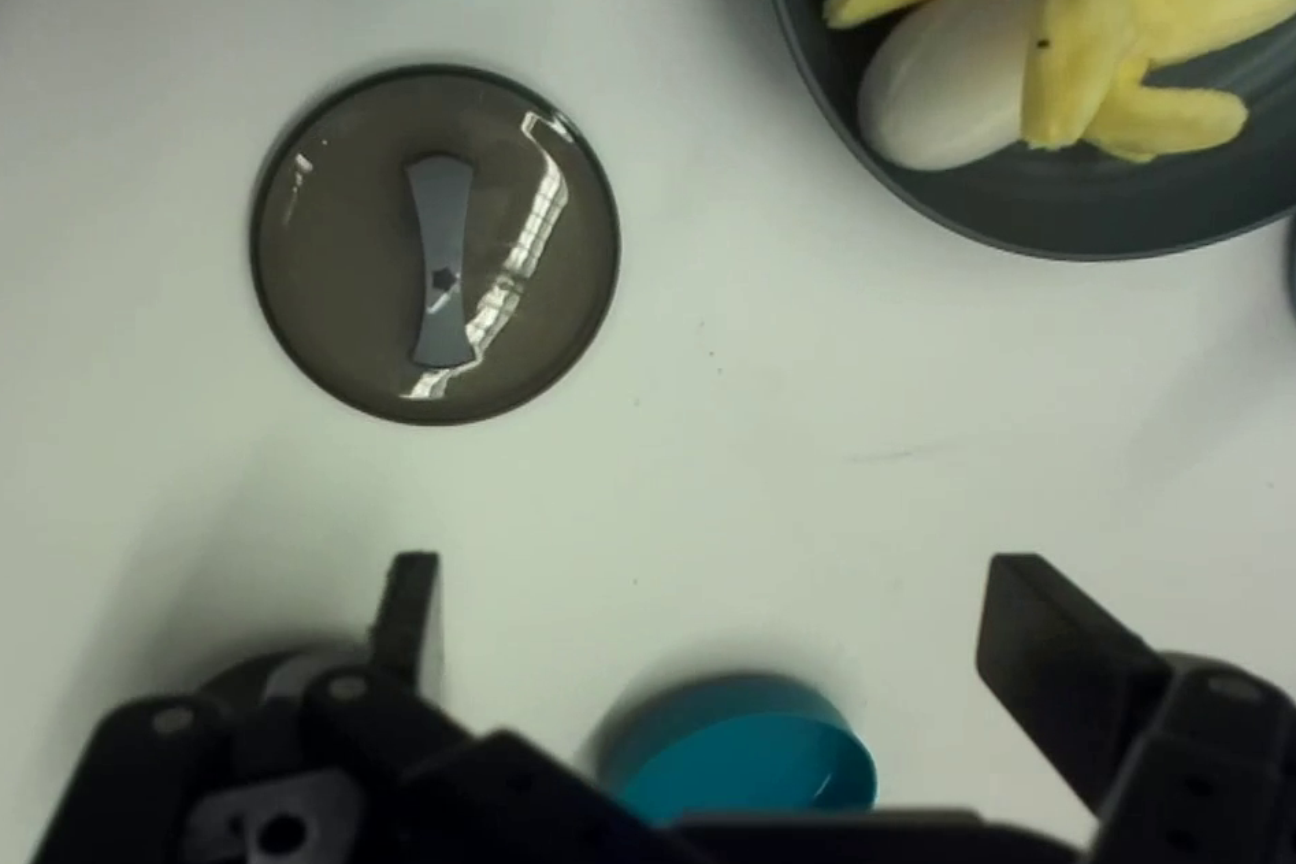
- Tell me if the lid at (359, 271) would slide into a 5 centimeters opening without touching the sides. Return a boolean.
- false
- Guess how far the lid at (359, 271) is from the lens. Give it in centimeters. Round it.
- 31 centimeters
